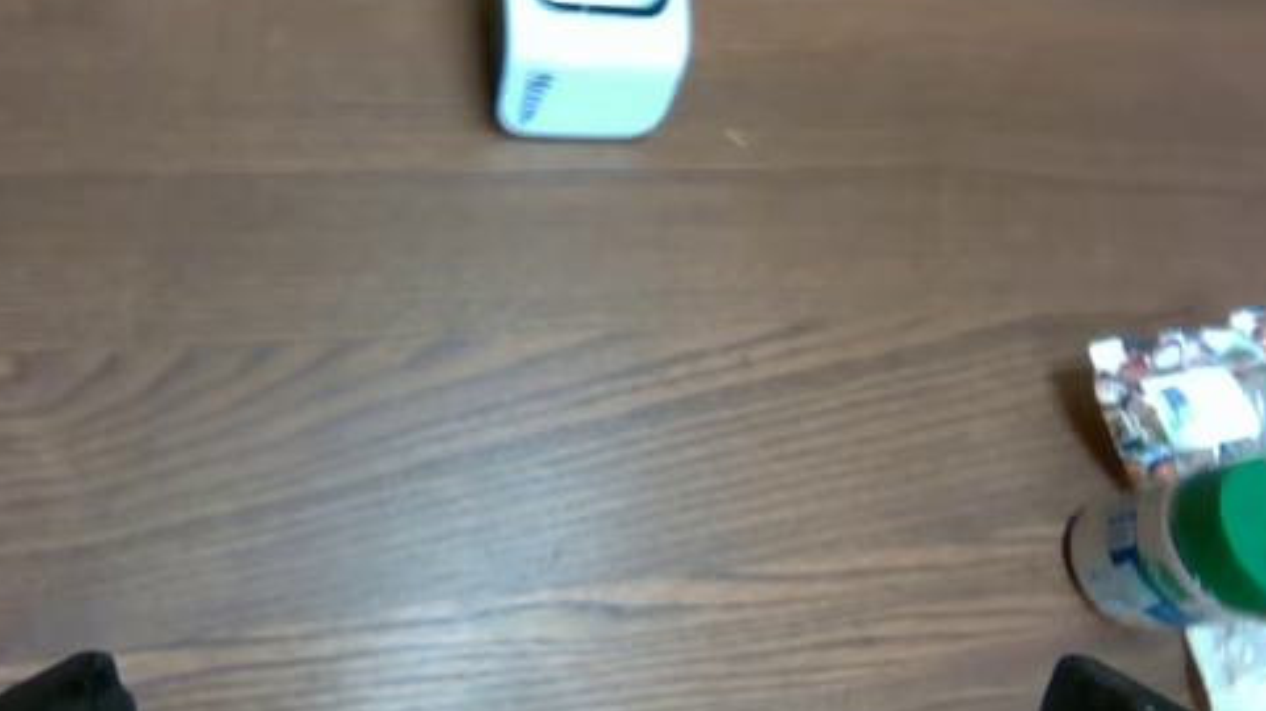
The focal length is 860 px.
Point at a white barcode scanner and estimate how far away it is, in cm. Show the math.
Location: (596, 32)
Edge pixels: (504, 32), (688, 32)
Size in the image = 688 - 504 = 184 px
Real size ≈ 9.0 cm
Depth = focal length * real size / size in the image = 860 * 9.0 / 184 = 42.1 cm
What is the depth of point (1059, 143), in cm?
54.4
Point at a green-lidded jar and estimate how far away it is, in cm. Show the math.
Location: (1217, 546)
Edge pixels: (1206, 472), (1214, 619)
Size in the image = sqrt((1214 - 1206)^2 + (619 - 472)^2) = 147 px
Real size ≈ 6.3 cm
Depth = focal length * real size / size in the image = 860 * 6.3 / 147 = 36.9 cm
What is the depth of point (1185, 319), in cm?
51.4
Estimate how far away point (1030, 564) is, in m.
0.424
